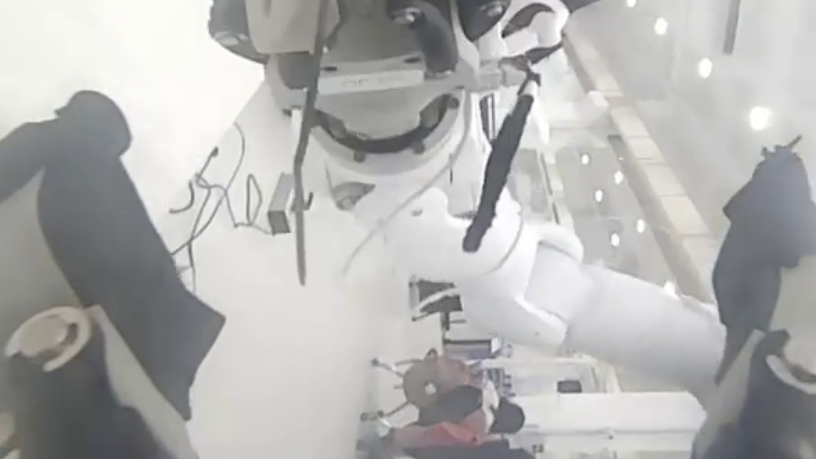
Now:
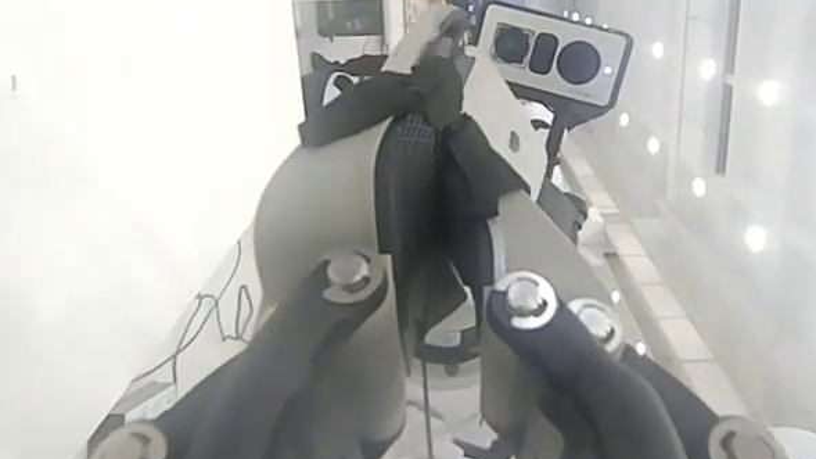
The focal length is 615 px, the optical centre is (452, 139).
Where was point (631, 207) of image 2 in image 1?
[635, 90]
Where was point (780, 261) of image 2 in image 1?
[781, 139]
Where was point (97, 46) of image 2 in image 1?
out of view
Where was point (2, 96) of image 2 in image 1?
out of view
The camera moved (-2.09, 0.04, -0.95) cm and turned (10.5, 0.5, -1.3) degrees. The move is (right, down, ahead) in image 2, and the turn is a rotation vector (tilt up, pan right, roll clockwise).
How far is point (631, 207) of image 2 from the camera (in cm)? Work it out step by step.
Same point in image 1: (635, 90)
Lens distortion: small
Corrected for the turn = (635, 90) rotated by (-10.5, -0.5, 1.3) degrees = (629, 207)
Parallax in x = 629 − 631 = -2 px, too small to triangulate
Depth by eye ≈ 693.0 cm
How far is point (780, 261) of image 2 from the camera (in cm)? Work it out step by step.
Same point in image 1: (781, 139)
Lens distortion: small
Corrected for the turn = (781, 139) rotated by (-10.5, -0.5, 1.3) degrees = (779, 260)
Parallax in x = 779 − 780 = -1 px, too small to triangulate
Depth by eye ≈ 548.6 cm
